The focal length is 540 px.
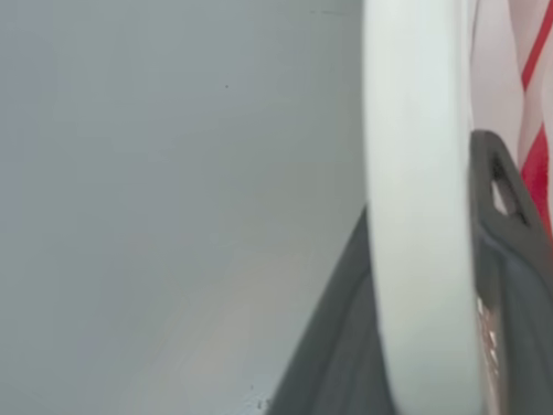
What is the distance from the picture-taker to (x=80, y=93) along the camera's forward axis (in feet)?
0.78

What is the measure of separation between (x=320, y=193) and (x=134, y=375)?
0.10 metres

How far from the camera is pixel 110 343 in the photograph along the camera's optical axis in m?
0.24

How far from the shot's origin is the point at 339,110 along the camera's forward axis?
21.7 centimetres

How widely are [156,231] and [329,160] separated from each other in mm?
73

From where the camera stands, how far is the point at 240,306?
0.23 meters

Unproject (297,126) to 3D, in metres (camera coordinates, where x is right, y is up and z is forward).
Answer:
(0.008, 0.032, 0.221)

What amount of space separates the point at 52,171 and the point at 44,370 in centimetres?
7.6

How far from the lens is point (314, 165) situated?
0.723 feet

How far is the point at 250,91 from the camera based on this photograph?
224 millimetres

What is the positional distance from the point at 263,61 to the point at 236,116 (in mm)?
25

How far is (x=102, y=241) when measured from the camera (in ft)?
0.79

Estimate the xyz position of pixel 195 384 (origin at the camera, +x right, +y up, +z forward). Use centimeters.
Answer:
(-2.9, -6.7, 23.5)

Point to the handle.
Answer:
[414, 14]

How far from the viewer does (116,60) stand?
0.23 metres
